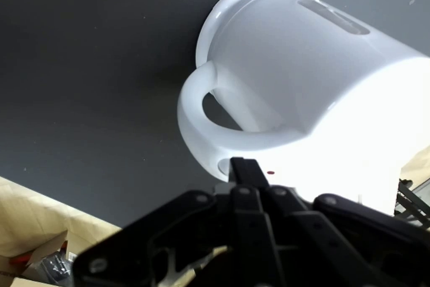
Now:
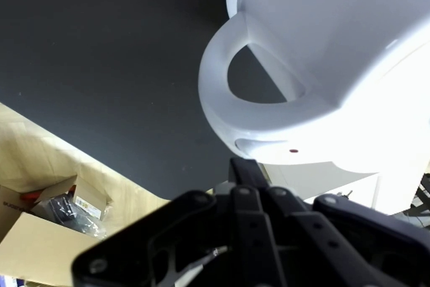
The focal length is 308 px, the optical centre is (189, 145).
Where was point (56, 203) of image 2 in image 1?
[48, 262]
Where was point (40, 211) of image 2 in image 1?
[32, 274]
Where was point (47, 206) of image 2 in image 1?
[39, 267]
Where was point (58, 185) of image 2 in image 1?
[49, 243]
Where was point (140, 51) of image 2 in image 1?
[125, 115]
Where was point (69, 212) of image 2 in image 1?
[63, 270]
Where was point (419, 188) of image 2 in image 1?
[399, 194]
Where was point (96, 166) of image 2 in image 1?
[86, 218]
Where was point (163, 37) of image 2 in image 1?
[144, 102]
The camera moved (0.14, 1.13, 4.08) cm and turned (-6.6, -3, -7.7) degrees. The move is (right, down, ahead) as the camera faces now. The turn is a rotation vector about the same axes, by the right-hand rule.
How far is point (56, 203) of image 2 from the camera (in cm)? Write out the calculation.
Match in image 1: (48, 262)
Lens distortion: small
Without the rotation = (48, 262) rotated by (6.6, 3, 7.7) degrees = (60, 203)
Shift in x = 60 - 56 = 4 px, too small to triangulate
Depth: about 145.2 cm
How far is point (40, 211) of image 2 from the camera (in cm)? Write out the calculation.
Match in image 1: (32, 274)
Lens distortion: small
Without the rotation = (32, 274) rotated by (6.6, 3, 7.7) degrees = (44, 212)
Shift in x = 44 - 40 = 4 px, too small to triangulate
Depth: about 148.2 cm
